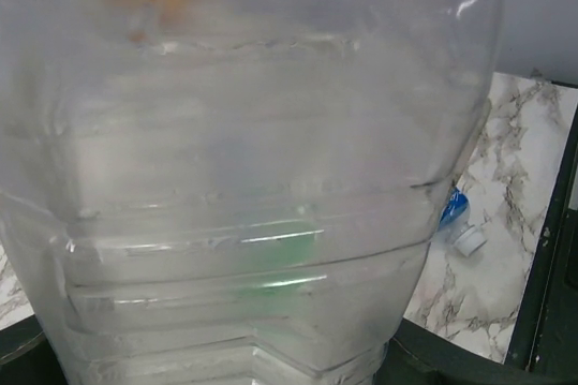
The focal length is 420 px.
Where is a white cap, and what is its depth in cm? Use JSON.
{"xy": [472, 239], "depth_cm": 47.2}
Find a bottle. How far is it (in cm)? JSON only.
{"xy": [240, 312], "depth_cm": 6.7}
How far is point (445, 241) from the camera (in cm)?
50.7
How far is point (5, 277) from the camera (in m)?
0.560
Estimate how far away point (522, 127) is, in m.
0.593
